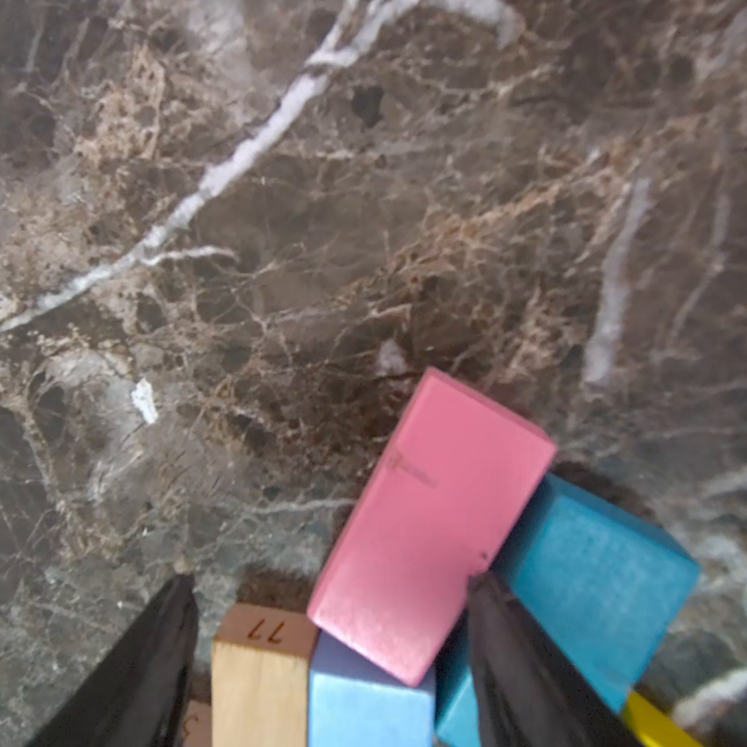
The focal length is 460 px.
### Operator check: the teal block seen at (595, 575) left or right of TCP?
From what I can see, right.

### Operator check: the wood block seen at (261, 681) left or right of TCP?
From what I can see, left.

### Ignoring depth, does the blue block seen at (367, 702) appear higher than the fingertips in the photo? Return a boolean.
False.

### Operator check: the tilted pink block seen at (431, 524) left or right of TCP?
From what I can see, right.

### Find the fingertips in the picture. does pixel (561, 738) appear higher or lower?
In the picture, pixel (561, 738) appears lower than the fingertips.

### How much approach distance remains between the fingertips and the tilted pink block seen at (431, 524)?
0.010 m.

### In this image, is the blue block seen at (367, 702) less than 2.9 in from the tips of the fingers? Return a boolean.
True

